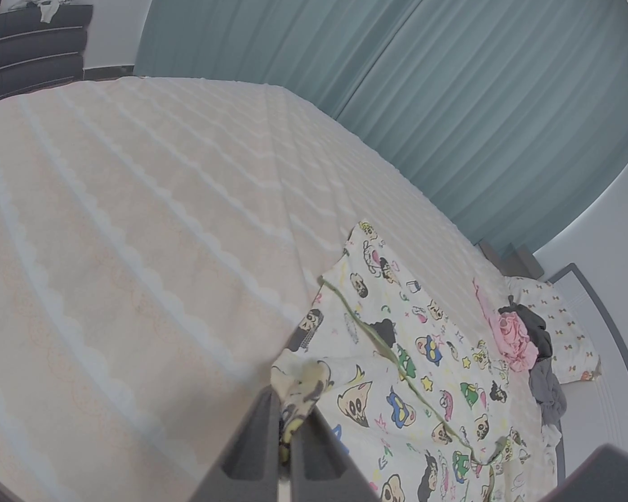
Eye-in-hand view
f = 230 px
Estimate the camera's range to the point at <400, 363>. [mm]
266 mm, roughly.

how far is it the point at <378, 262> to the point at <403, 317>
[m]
0.102 m or so.

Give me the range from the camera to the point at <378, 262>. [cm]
It's 39.9 cm away.

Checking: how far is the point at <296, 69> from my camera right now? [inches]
46.3 in from the camera.

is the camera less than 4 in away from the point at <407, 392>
No

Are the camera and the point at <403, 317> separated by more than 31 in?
No

